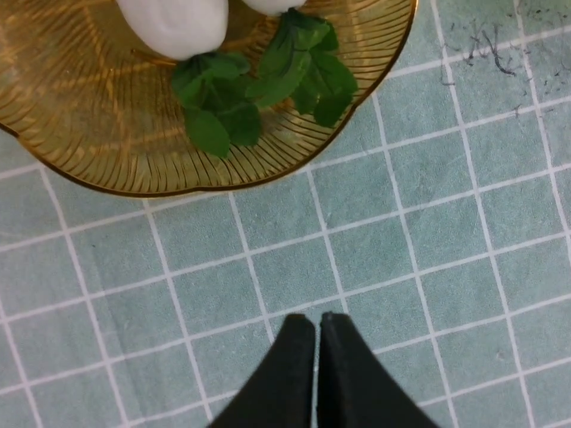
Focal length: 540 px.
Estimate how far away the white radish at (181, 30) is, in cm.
26.1
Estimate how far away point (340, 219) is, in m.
0.316
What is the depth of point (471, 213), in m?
0.322
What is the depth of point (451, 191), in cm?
32.0
